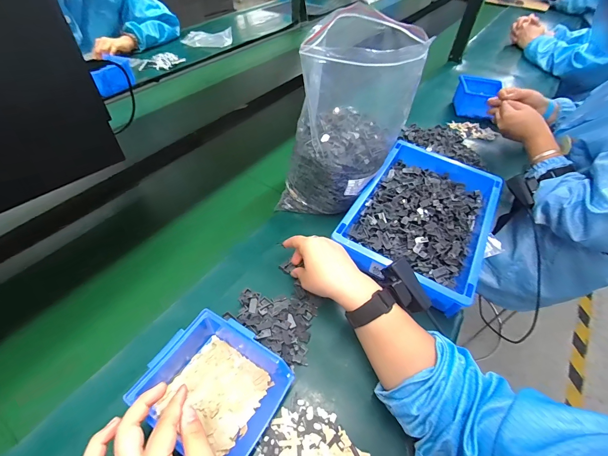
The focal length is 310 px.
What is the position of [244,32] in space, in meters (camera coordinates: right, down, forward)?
(-0.288, -0.952, 1.489)

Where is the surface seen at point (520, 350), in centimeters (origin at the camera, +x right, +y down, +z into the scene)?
(80.3, 45.6, 113.8)

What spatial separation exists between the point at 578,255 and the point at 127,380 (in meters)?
0.835

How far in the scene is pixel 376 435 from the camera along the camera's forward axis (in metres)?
0.356

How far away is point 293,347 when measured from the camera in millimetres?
407

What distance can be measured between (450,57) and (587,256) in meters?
0.836

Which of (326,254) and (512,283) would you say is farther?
(512,283)

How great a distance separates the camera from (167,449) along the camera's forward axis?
244 mm

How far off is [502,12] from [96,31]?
1.978 metres

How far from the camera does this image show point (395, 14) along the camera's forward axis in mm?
2047

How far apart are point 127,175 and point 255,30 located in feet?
3.765

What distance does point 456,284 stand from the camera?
0.472 m

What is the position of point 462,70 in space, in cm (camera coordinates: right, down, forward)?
(56.0, -55.7, 108.2)

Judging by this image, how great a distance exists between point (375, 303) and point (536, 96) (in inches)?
25.60

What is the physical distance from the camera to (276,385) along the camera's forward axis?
0.374m

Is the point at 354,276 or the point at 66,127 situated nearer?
the point at 354,276

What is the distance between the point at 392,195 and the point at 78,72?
0.570 m

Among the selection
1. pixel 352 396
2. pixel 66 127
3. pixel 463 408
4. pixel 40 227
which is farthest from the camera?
pixel 40 227

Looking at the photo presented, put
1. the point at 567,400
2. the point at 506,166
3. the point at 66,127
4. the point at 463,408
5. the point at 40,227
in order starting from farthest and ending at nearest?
the point at 567,400 → the point at 506,166 → the point at 40,227 → the point at 66,127 → the point at 463,408

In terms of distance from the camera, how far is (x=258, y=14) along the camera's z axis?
60.45 inches

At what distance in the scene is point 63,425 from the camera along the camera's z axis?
1.150 feet

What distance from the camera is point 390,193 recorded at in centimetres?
56.7

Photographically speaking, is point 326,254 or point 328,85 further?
point 328,85
